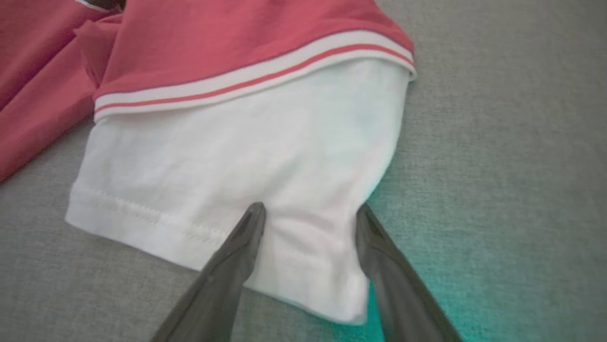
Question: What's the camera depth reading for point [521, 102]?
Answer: Approximately 11.4 centimeters

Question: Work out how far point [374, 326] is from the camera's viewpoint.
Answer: Approximately 8.5 centimeters

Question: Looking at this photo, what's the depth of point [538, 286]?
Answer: Approximately 8.4 centimeters

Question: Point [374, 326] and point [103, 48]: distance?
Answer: Approximately 18.3 centimeters

